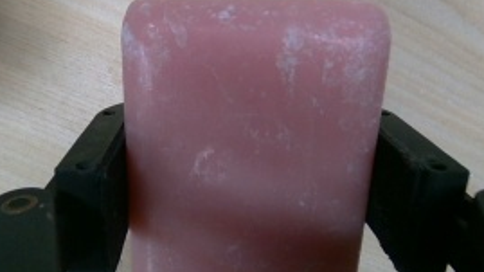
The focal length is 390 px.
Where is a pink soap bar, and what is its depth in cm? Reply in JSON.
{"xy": [254, 72], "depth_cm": 7.1}
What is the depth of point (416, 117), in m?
0.141
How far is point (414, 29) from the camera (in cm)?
13.2
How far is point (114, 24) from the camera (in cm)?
14.1
